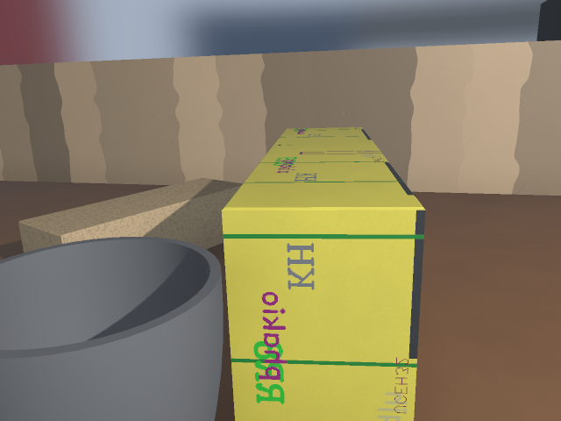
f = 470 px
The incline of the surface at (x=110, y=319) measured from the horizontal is 84°.
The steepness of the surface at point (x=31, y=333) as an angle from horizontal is 84°.
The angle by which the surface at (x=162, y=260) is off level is 89°.
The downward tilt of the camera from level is 15°.
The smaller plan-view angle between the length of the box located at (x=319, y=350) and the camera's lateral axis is 85°.
